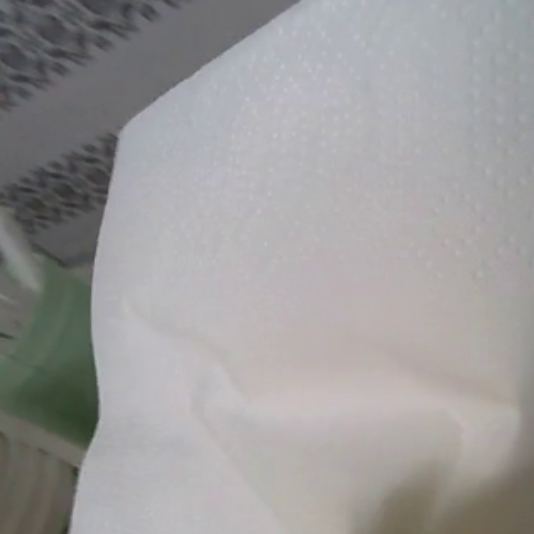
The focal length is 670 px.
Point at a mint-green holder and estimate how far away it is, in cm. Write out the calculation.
Position in the image: (43, 382)
Endpoints: (12, 414), (70, 272)
Apparent span = √((70 - 12)² + (414 - 272)²) = 153 px
Actual span ≈ 9.8 cm
Depth = focal length · actual span / apparent span = 670 · 9.8 / 153 = 42.9 cm
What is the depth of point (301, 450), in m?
0.100
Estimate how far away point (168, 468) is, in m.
0.122
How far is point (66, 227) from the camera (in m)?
0.788
